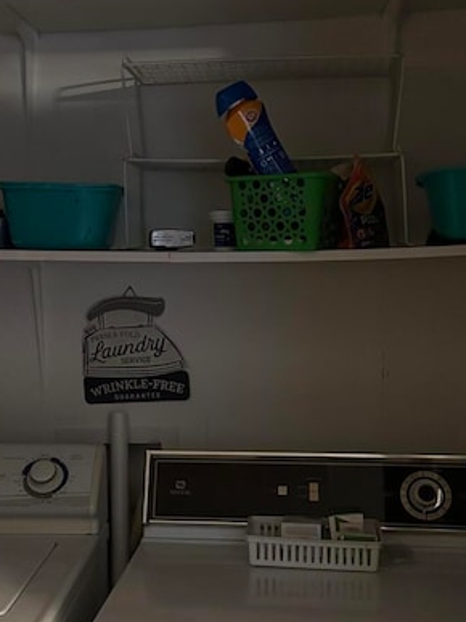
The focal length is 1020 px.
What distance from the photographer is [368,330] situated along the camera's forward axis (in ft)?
8.17

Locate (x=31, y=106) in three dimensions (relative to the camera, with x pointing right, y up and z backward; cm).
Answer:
(-50, 50, -252)

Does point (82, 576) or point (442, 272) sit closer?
point (82, 576)

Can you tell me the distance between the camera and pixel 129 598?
1898 mm

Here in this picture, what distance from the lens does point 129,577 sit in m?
2.04

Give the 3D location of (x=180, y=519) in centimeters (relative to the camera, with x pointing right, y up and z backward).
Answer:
(-12, -47, -230)

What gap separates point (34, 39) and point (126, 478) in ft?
3.57

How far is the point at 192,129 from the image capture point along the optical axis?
2515 millimetres

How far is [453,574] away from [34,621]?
862mm

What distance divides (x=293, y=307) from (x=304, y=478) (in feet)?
1.47

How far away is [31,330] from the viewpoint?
255 centimetres

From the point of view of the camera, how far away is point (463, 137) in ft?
8.06

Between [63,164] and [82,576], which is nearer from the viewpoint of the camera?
[82,576]

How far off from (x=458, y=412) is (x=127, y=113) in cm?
108

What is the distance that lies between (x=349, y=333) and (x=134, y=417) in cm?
57

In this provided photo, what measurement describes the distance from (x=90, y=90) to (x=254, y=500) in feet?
3.50

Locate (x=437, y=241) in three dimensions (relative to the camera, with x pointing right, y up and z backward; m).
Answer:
(0.44, 0.15, -2.21)

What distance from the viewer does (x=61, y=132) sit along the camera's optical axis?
2524mm

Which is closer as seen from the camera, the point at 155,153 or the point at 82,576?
the point at 82,576

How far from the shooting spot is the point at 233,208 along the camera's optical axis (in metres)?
2.20

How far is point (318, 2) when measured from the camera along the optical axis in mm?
2297
